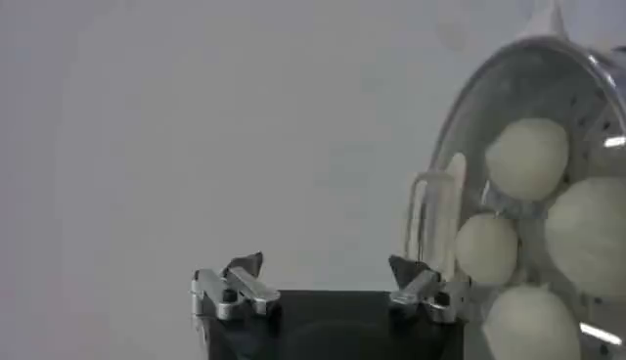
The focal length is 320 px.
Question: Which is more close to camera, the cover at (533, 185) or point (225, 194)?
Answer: the cover at (533, 185)

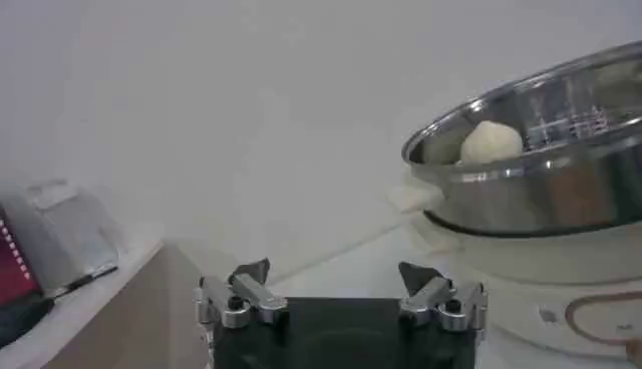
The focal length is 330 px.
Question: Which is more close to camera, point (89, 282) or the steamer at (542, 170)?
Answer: the steamer at (542, 170)

